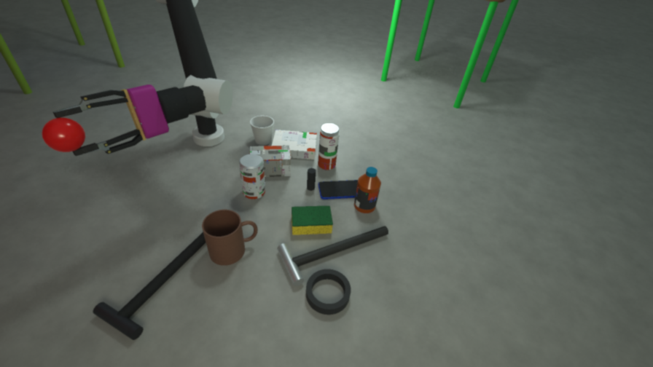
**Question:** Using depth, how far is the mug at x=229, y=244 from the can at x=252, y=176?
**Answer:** 8.8 inches.

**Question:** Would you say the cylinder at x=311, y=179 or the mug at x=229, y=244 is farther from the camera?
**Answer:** The cylinder.

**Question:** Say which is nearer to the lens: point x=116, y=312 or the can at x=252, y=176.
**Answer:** Point x=116, y=312.

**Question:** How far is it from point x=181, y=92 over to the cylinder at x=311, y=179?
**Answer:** 16.7 inches.

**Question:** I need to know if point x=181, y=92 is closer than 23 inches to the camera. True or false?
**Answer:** False.

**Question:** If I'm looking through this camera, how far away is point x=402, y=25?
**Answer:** 94.2 inches.

